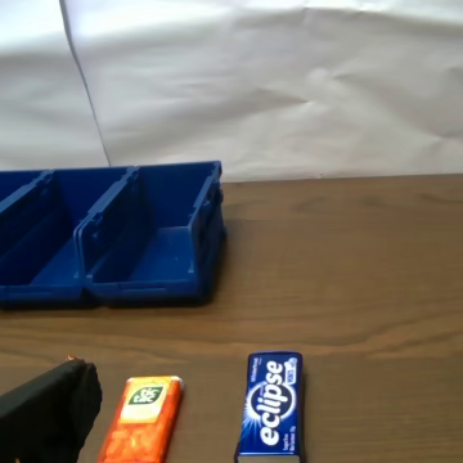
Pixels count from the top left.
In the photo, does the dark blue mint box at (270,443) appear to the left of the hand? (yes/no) Yes
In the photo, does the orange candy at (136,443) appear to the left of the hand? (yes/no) Yes
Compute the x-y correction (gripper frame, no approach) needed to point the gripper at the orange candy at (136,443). 9.7 centimetres left / 15.4 centimetres down
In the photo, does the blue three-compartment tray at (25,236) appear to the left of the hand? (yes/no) Yes
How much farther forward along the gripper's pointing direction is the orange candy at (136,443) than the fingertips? 8.7 centimetres
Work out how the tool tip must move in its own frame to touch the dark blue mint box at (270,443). 1.6 centimetres left / 14.6 centimetres down / 8.3 centimetres forward
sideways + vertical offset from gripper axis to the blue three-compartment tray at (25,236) 27.9 centimetres left / 12.7 centimetres down
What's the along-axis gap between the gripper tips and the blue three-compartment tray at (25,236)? 29.3 centimetres
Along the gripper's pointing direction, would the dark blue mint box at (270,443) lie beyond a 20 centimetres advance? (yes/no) No
